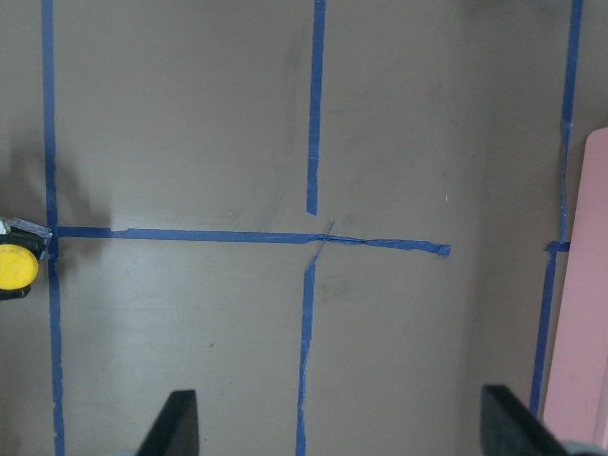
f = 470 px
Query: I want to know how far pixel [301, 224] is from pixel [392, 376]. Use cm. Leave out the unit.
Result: 17.8
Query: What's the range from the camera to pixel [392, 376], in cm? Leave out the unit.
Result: 46.7
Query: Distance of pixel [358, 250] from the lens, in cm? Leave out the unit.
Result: 45.0
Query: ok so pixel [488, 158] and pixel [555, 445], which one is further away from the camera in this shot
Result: pixel [488, 158]
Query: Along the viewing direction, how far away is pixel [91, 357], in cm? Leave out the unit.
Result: 45.5
